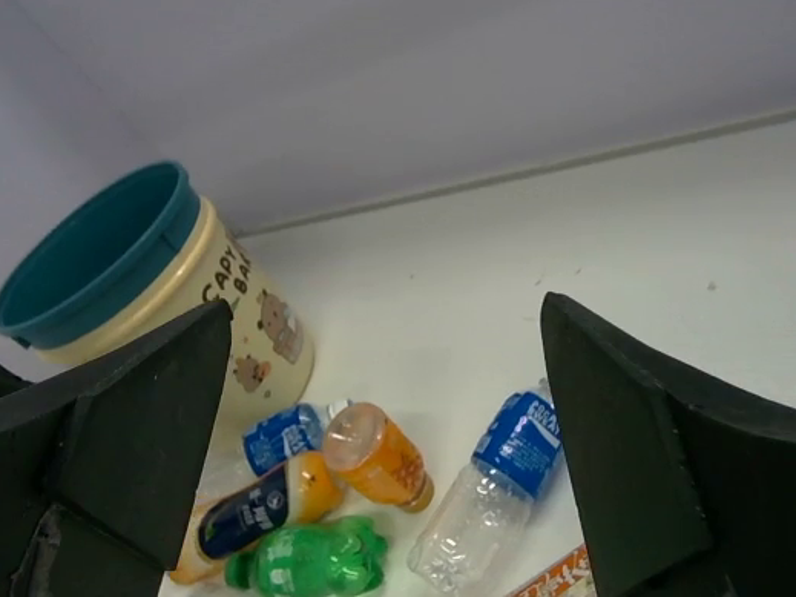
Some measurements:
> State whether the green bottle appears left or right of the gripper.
Left, as far as I can tell.
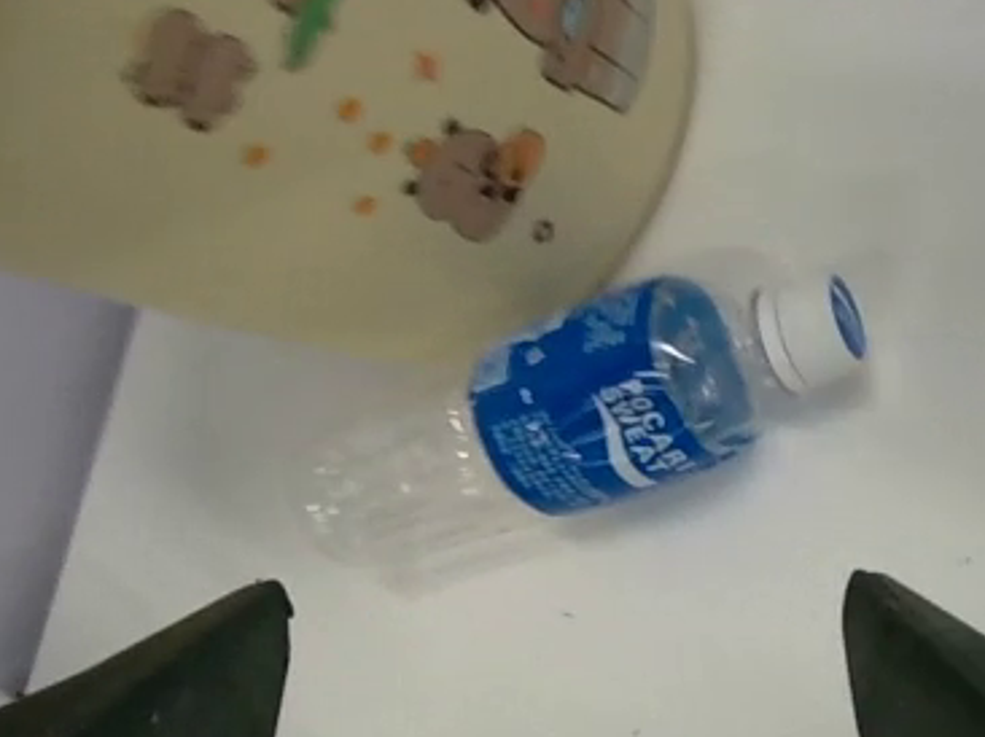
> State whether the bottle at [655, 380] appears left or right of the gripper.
Right, as far as I can tell.
